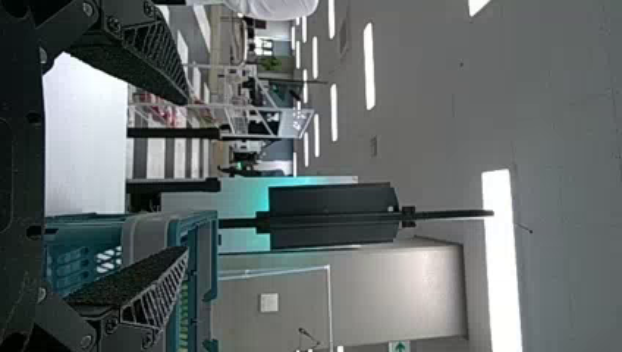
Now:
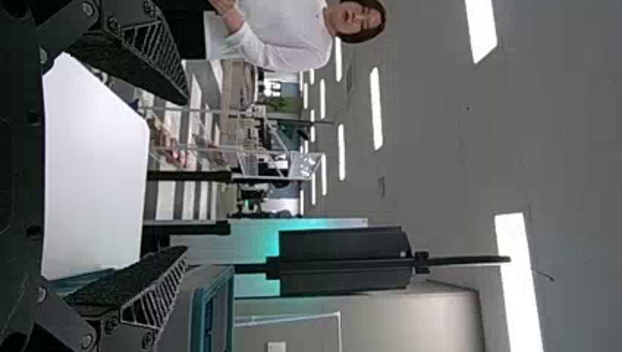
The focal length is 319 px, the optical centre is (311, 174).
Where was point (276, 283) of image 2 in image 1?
[266, 237]
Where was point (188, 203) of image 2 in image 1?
[179, 161]
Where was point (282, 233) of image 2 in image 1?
[272, 189]
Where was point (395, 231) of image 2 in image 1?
[384, 186]
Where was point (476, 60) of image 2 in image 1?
[471, 13]
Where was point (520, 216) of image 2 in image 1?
[505, 172]
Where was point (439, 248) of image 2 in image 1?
[425, 204]
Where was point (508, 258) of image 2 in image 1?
[491, 212]
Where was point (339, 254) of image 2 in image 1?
[328, 209]
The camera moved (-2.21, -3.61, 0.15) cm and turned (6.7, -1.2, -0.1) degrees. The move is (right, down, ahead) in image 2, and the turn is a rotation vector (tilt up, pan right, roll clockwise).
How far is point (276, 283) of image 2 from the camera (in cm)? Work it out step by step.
Match in image 1: (266, 237)
Lens distortion: small
Without the rotation = (266, 237) rotated by (-6.7, 1.2, 0.1) degrees = (271, 277)
Shift in y = 277 − 283 = -6 px, too small to triangulate
Estimated depth ≈ 225.9 cm
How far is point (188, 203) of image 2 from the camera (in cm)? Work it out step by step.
Match in image 1: (179, 161)
Lens distortion: small
Without the rotation = (179, 161) rotated by (-6.7, 1.2, 0.1) degrees = (186, 198)
Shift in y = 198 − 203 = -5 px, too small to triangulate
Estimated depth ≈ 395.7 cm
